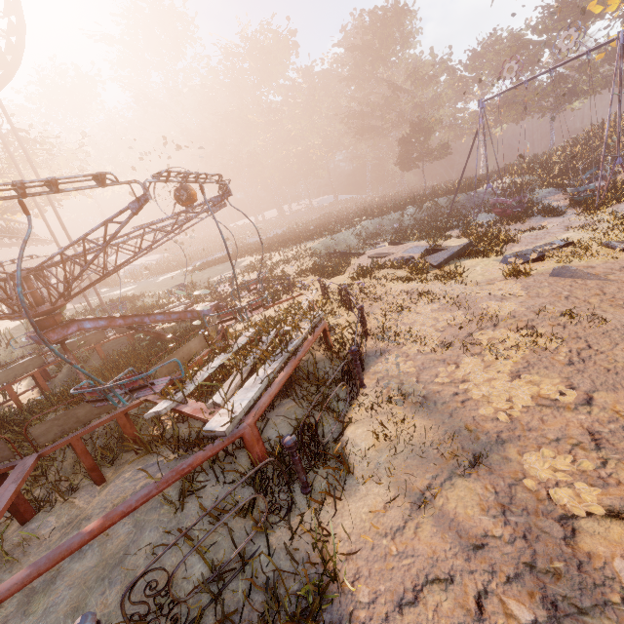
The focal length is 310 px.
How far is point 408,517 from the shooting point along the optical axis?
2996mm

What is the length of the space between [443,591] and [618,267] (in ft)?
28.7

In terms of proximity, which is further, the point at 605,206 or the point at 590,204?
the point at 590,204

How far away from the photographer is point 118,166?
48.7 meters

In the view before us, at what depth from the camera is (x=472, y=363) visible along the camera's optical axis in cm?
491

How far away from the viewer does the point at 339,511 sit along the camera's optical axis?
3.26 metres

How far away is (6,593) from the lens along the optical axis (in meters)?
2.68

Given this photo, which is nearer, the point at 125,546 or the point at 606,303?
the point at 125,546

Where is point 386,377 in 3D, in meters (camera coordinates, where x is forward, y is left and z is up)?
(5.26, -1.26, -1.11)

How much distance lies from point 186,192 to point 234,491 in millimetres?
5587

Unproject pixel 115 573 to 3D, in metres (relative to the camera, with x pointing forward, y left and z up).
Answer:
(3.47, 2.19, -2.91)

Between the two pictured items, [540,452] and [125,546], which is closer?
[540,452]

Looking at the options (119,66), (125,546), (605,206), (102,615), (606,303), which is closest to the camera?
(102,615)

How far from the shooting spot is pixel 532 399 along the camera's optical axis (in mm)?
3939

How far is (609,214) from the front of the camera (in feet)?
38.0

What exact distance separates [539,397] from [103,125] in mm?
73415

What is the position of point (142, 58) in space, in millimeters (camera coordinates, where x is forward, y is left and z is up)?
(53438, 28973, 43501)

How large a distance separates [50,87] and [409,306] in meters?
62.1

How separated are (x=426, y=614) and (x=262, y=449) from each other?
2.41m

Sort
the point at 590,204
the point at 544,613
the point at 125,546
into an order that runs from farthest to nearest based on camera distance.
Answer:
the point at 590,204 > the point at 125,546 > the point at 544,613

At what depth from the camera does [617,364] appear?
4109 millimetres

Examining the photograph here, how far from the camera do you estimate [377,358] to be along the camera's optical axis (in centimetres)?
595

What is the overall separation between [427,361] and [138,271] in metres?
36.5
